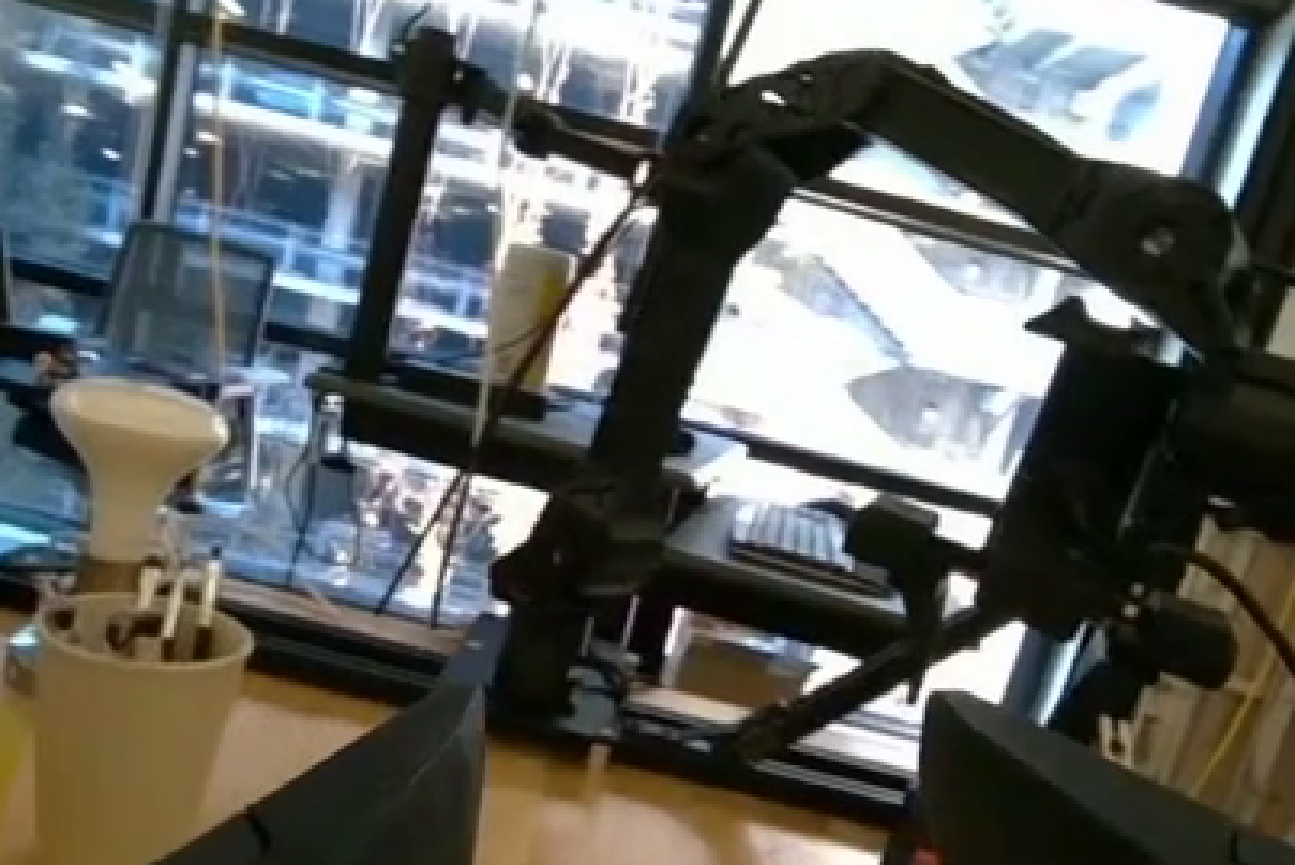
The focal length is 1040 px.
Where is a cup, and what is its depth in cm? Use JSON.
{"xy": [133, 715], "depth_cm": 39.7}
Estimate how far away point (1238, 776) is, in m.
3.259
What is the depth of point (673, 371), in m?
0.627
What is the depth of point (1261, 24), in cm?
309.5
